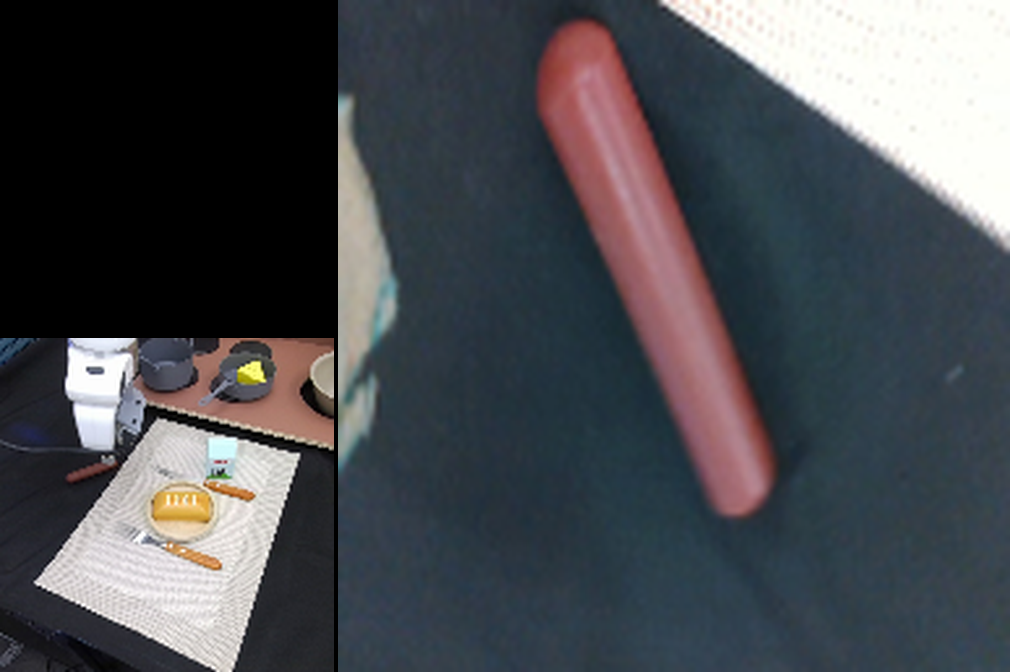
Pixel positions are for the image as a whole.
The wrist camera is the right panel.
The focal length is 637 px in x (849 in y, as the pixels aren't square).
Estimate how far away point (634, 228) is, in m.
0.141
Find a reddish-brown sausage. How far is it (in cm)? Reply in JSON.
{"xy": [655, 264], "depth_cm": 14.4}
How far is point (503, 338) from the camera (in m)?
0.163
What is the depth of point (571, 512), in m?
0.180
